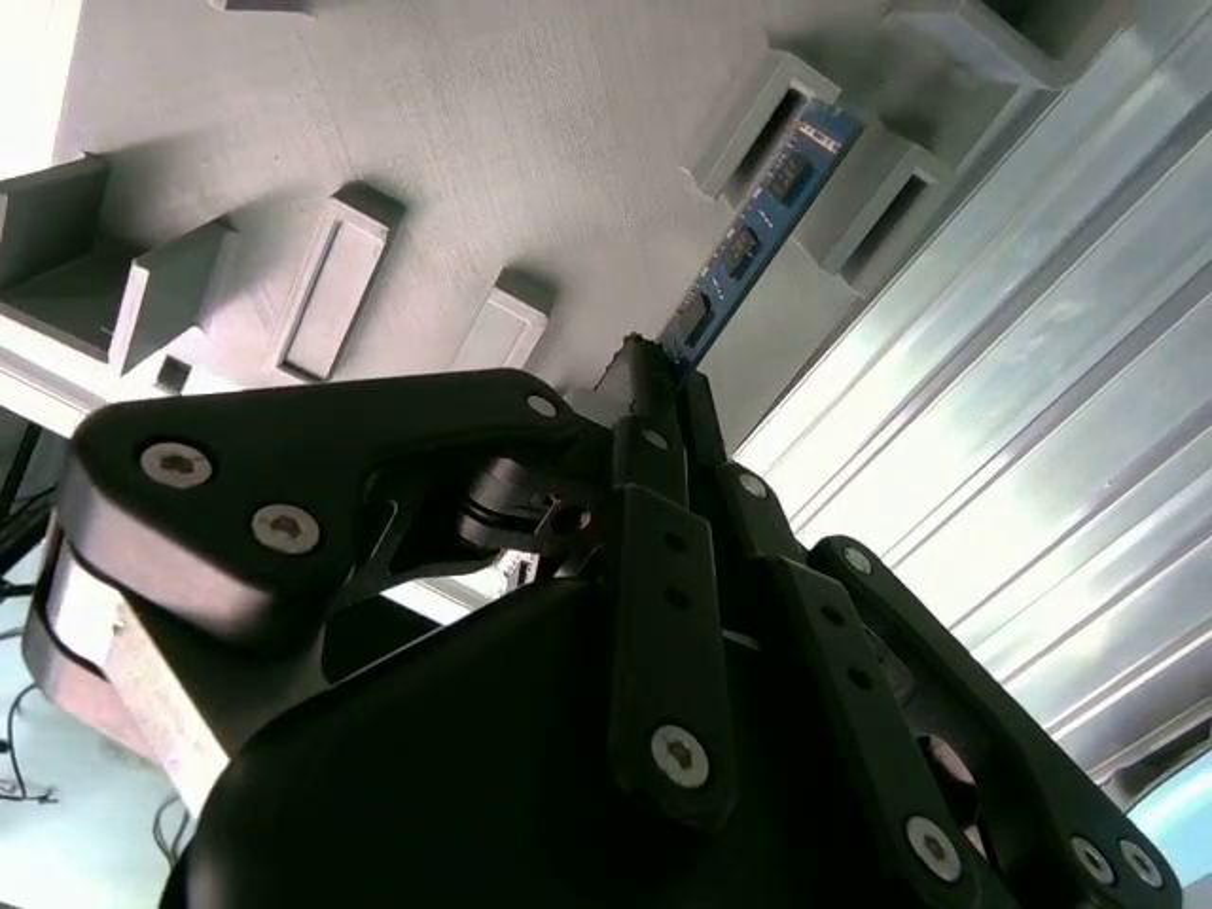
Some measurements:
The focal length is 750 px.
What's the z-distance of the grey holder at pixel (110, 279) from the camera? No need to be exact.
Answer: Somewhere near 20 cm.
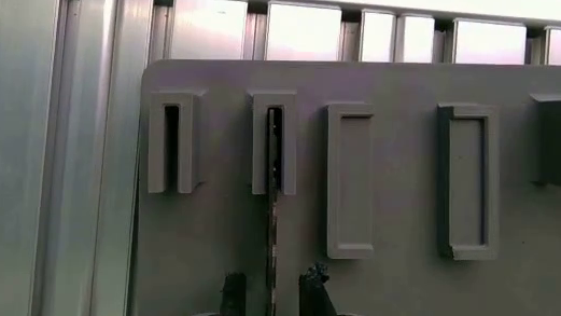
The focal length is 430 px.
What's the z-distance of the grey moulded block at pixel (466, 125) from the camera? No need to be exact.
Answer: Somewhere near 16 cm.
